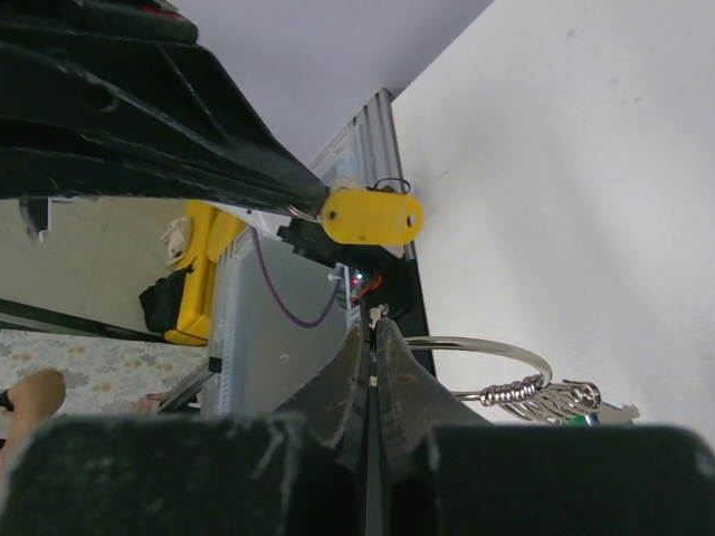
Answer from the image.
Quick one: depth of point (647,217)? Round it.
36 cm.

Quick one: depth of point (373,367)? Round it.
10 cm.

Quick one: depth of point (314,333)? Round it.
70 cm.

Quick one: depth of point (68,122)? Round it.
15 cm.

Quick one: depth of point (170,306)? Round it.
257 cm.

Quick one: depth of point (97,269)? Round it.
259 cm.

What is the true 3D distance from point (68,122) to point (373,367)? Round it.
~12 cm

